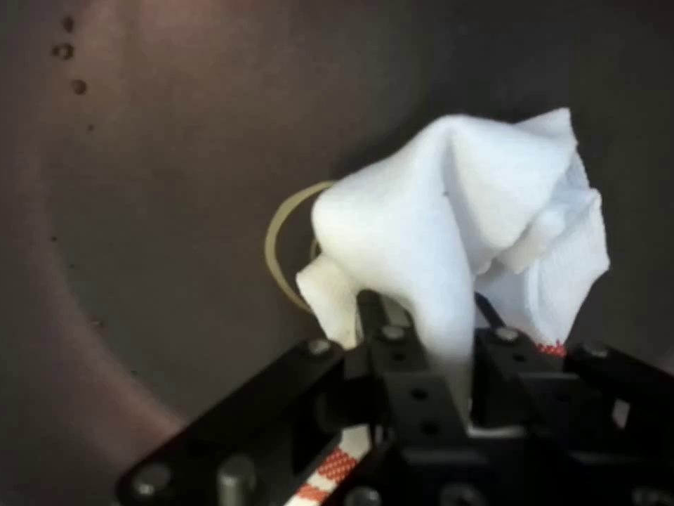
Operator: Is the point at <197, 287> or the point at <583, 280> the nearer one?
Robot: The point at <583, 280>
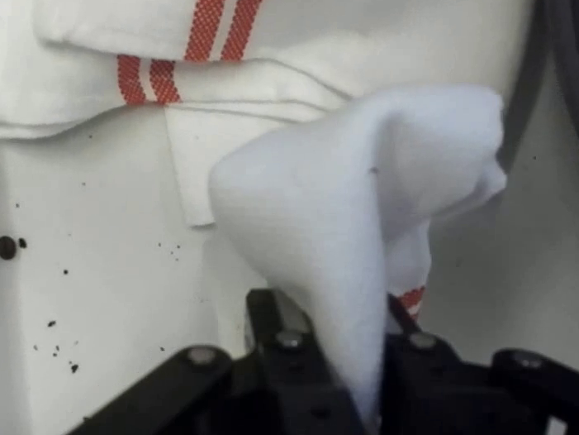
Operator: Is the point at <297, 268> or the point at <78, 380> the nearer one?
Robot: The point at <297, 268>
